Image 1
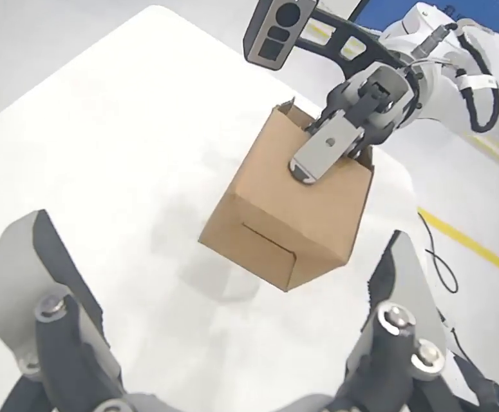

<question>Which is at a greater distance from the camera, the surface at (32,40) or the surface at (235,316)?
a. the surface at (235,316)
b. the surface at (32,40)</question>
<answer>b.</answer>
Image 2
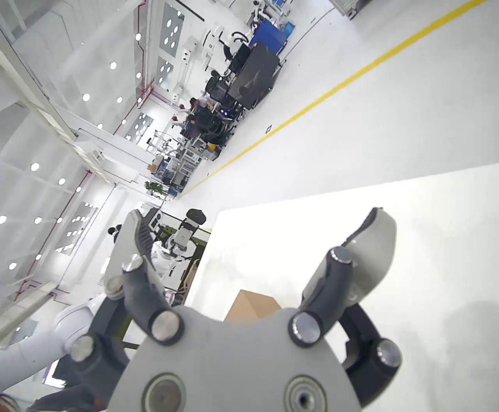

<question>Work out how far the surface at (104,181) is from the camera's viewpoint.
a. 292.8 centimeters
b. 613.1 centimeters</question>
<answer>b.</answer>
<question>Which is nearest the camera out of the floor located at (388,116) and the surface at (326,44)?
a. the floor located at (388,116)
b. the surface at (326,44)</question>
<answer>a.</answer>
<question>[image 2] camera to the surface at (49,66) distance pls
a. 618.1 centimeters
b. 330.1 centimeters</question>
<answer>b.</answer>
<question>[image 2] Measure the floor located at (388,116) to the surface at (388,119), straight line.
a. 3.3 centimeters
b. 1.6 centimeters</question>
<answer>b.</answer>
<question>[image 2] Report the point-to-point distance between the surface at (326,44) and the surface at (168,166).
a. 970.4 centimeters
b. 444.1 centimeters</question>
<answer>b.</answer>
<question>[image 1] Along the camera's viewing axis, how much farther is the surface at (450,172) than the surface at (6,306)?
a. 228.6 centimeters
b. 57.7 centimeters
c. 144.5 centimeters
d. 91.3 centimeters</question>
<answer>a.</answer>
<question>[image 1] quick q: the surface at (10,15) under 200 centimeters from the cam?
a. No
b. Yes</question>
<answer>b.</answer>
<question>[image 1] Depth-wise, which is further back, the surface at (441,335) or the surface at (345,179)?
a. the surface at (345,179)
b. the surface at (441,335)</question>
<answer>a.</answer>
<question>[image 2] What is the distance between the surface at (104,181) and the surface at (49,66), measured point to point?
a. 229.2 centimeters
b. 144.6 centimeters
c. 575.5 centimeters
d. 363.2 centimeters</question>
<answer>d.</answer>
